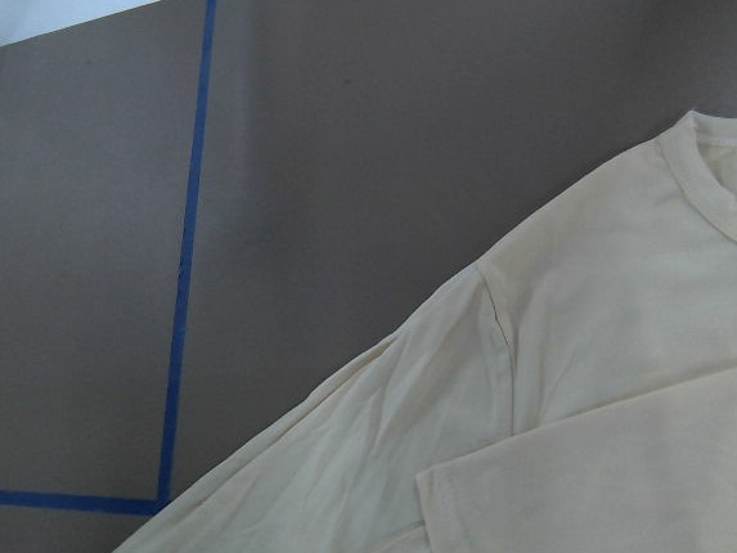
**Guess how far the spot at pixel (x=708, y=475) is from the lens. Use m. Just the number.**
0.280

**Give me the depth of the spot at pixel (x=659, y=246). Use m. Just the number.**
0.316

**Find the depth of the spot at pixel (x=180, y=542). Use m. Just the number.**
0.362

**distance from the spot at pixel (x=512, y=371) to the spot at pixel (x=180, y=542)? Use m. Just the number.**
0.226

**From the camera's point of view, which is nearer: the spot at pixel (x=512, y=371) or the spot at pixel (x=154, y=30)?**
spot at pixel (x=512, y=371)

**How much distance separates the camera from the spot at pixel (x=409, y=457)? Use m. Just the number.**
0.330

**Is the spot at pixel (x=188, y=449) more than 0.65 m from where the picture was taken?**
no

